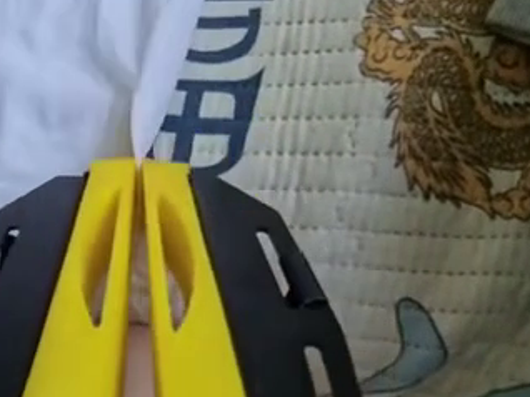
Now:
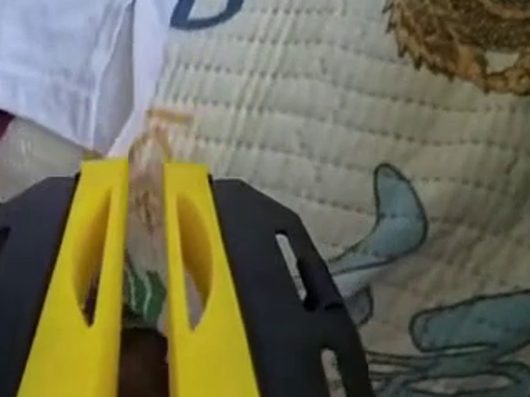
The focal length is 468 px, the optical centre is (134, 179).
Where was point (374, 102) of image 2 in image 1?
[389, 240]
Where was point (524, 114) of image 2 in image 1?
[528, 239]
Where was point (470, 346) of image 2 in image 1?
out of view
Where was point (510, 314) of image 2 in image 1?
out of view
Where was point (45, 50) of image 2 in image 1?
hidden
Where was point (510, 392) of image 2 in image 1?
out of view
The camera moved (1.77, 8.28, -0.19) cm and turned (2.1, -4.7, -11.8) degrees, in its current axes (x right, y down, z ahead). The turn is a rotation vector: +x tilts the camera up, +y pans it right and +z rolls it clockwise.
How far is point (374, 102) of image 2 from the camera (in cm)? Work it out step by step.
Same point in image 1: (389, 240)
Lens distortion: too large to triangulate
Depth by eye: about 16.6 cm
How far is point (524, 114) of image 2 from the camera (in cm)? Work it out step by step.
Same point in image 1: (528, 239)
Lens distortion: too large to triangulate
Depth by eye: about 13.4 cm
